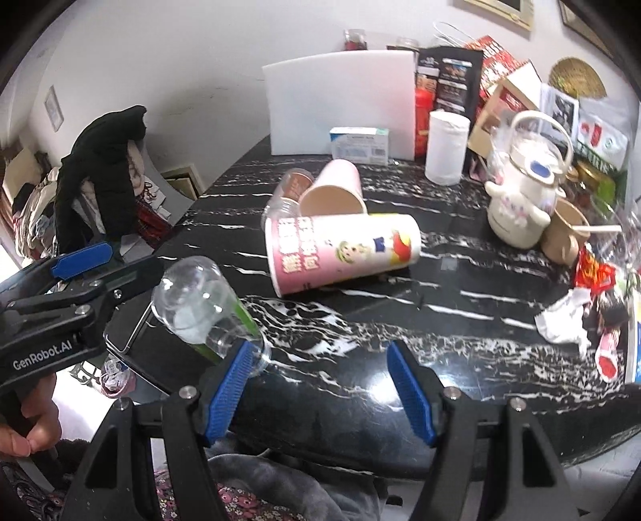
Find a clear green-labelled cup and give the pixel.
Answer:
(204,305)

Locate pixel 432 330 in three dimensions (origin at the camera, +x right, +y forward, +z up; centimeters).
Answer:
(12.1, 23.9, -5.8)

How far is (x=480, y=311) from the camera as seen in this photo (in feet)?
0.792

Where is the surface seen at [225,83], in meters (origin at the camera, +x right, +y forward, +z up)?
(-0.321, 0.609, 0.668)

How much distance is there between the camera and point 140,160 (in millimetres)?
729

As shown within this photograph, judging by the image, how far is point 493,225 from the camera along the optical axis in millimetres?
297

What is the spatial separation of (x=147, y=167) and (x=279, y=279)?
1.001 metres

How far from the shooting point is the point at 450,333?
0.764ft

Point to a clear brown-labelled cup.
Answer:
(286, 190)

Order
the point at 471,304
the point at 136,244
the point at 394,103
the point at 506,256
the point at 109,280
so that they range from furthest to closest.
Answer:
the point at 136,244 → the point at 394,103 → the point at 506,256 → the point at 471,304 → the point at 109,280

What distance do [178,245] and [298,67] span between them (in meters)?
0.457

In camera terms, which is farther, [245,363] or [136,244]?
[136,244]

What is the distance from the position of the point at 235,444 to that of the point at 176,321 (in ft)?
1.170

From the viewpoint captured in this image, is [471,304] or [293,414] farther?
[471,304]

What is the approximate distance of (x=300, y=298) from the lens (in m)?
0.291

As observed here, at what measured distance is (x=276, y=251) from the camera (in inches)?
9.24

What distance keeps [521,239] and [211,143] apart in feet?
3.416

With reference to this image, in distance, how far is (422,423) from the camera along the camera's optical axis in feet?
0.221

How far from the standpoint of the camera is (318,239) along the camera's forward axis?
0.241m
